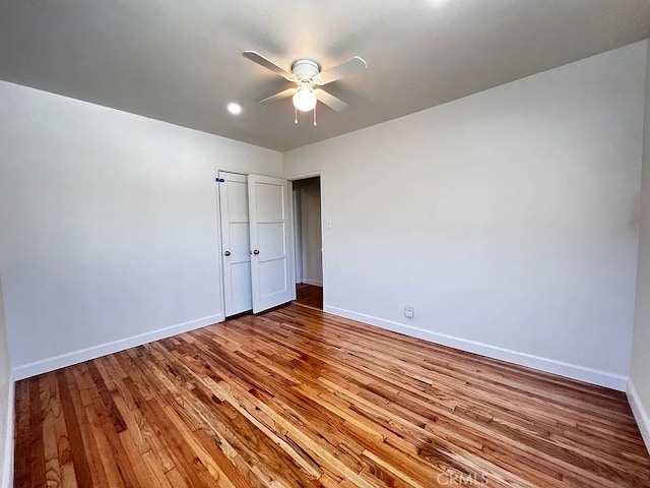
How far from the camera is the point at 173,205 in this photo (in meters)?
3.29

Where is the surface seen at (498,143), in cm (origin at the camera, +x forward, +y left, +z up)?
(247, -165, 95)

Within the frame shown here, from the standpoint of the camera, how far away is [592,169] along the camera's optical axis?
207cm

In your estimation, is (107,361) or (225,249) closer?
(107,361)

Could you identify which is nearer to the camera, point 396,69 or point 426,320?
point 396,69

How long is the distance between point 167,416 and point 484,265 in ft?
9.93

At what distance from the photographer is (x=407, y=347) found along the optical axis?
2.90 meters

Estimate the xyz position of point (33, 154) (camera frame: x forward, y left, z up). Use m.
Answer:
(2.40, 2.69, 0.83)

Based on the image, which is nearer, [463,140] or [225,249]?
[463,140]

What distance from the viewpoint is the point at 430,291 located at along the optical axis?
3.01 meters

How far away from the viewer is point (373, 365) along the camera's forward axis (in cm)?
253

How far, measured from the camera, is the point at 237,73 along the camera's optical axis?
2.16m

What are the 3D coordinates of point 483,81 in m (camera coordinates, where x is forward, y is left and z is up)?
(2.36, -1.44, 1.47)

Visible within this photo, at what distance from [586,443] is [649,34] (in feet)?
8.97

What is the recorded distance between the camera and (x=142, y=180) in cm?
303

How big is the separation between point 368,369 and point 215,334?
199 cm

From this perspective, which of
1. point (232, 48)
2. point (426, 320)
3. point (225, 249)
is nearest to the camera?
point (232, 48)

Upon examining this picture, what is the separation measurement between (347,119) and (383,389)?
114 inches

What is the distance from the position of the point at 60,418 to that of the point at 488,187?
13.2 ft

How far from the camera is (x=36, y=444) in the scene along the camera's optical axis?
1660mm

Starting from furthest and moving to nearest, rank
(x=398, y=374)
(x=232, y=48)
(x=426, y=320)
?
(x=426, y=320), (x=398, y=374), (x=232, y=48)

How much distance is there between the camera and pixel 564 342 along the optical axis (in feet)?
7.38

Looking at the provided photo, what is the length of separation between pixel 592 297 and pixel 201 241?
4.16 metres
